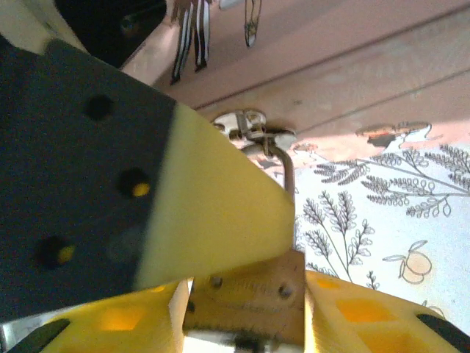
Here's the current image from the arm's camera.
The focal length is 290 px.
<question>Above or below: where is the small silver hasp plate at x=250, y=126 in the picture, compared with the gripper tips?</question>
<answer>above</answer>
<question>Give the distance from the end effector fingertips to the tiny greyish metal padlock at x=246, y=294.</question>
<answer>1.3 centimetres</answer>
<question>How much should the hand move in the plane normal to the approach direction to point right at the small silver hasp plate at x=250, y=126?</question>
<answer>0.4 centimetres right, 4.5 centimetres up</answer>
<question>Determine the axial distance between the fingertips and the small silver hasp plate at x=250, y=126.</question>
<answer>3.1 centimetres</answer>
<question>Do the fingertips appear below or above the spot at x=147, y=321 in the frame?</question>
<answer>above</answer>
